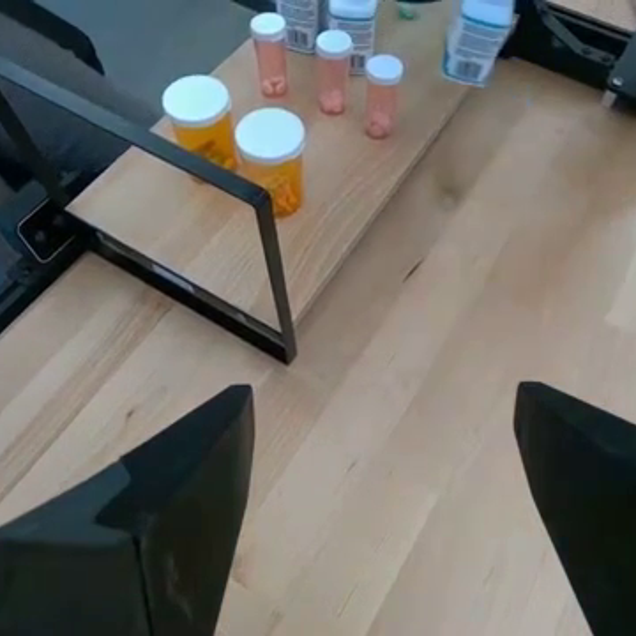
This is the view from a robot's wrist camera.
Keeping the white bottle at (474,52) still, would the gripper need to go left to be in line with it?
No
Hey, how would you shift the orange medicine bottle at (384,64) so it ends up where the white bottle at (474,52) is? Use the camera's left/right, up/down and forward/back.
69 millimeters right, then 15 millimeters up, then 11 millimeters forward
